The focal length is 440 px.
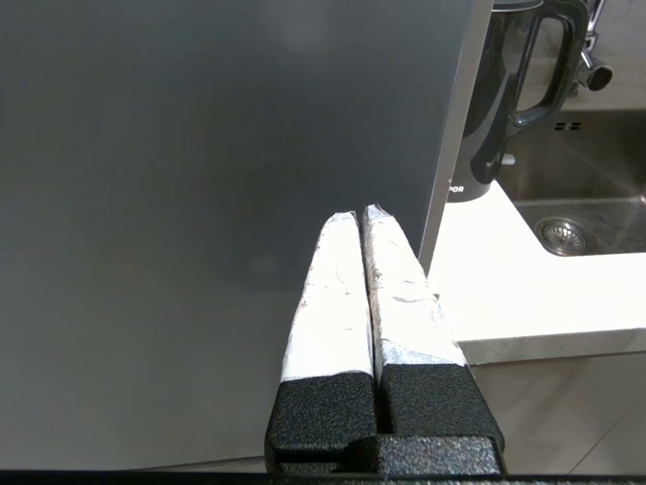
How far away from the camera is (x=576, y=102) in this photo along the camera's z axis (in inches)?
32.68

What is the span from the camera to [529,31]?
0.46 m

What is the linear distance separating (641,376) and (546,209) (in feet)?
1.57

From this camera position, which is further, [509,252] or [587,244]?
[587,244]

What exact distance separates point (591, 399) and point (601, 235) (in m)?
0.45

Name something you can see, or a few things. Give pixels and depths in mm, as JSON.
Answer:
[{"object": "electric kettle", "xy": [491, 108], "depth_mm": 496}]

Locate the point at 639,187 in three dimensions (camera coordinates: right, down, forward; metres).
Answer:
(0.672, -0.116, 0.939)

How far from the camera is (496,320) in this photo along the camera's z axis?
0.42 meters

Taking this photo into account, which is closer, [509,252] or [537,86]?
[509,252]

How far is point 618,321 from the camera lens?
16.84 inches

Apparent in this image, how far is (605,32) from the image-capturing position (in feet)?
2.73

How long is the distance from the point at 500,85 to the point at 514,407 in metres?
0.37

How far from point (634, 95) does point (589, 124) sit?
0.327ft

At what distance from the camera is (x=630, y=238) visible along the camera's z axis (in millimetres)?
870

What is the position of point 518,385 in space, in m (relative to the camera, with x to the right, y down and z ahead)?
(0.218, 0.160, 0.490)

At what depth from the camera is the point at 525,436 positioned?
23.34 inches

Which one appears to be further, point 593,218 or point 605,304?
point 593,218

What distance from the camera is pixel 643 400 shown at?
0.56 metres
